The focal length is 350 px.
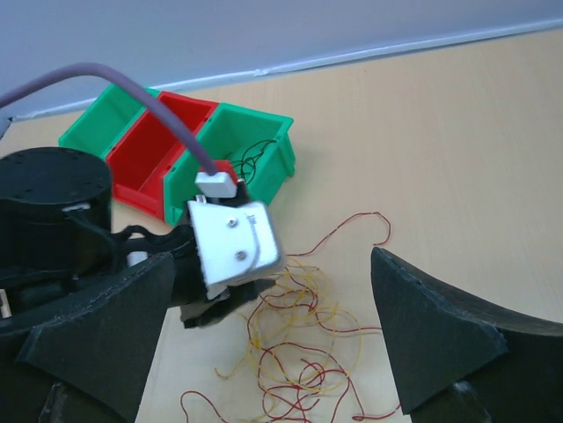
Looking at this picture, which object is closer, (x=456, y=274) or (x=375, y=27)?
(x=456, y=274)

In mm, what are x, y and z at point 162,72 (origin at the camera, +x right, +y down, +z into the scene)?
(-235, -275, 673)

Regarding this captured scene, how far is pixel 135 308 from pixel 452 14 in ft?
2.081

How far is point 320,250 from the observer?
0.422 m

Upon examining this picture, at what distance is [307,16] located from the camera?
1.835ft

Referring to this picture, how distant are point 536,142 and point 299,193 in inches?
11.88

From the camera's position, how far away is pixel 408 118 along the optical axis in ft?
1.624

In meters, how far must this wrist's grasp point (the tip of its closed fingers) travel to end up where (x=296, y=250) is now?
0.283

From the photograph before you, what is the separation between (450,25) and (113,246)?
23.78 inches

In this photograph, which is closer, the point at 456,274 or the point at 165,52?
the point at 456,274

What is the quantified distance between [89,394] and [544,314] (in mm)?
390

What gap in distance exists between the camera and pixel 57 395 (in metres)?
0.073

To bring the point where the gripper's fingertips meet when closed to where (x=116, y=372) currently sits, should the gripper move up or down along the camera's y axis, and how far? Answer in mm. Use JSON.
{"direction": "down", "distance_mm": 26}

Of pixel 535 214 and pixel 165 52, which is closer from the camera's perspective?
pixel 535 214

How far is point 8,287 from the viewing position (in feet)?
0.623

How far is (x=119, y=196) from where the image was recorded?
0.504 m

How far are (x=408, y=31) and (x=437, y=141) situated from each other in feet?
0.755

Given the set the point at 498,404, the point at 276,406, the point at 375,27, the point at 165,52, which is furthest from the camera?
the point at 165,52

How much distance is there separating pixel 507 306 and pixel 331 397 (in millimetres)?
196

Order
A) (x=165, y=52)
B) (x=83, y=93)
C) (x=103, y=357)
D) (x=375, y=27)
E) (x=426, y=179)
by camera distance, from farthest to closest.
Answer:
(x=83, y=93)
(x=165, y=52)
(x=375, y=27)
(x=426, y=179)
(x=103, y=357)

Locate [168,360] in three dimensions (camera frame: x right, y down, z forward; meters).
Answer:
(-0.132, 0.169, 0.397)

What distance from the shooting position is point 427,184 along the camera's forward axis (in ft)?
1.419

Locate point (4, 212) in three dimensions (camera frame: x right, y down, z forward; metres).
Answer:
(-0.135, -0.001, 0.167)

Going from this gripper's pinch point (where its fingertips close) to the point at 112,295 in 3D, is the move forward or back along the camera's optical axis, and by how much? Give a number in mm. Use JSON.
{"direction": "back", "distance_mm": 53}

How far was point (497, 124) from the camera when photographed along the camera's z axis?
1.489 feet

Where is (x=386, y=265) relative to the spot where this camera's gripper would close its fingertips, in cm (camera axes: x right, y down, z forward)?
(4.3, 0.0, -2.1)

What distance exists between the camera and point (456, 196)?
41.5 centimetres
